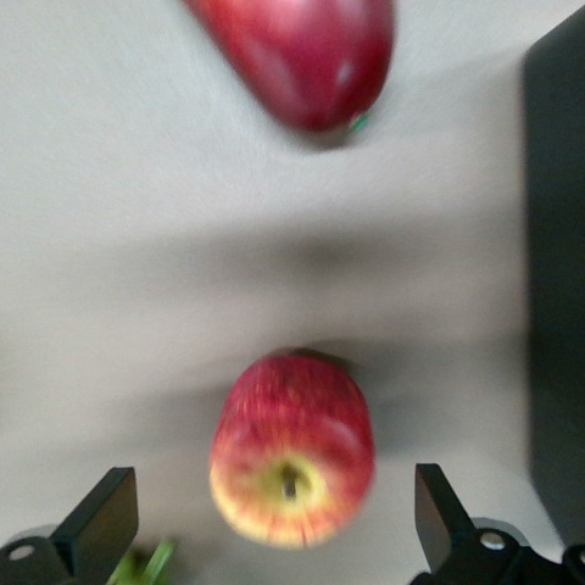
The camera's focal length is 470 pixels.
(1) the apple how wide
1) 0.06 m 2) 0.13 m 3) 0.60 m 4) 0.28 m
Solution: 1
